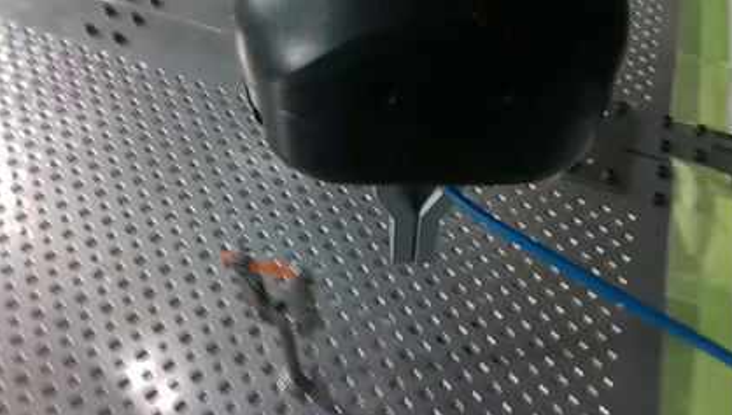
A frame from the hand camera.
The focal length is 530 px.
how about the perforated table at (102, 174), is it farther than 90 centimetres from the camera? No
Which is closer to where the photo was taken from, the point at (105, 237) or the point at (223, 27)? The point at (105, 237)
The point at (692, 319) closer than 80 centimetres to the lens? Yes
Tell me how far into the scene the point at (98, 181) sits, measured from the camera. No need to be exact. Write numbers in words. Forty-two centimetres
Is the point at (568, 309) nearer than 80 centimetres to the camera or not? Yes
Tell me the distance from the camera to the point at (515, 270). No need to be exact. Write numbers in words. Thirty-nine centimetres
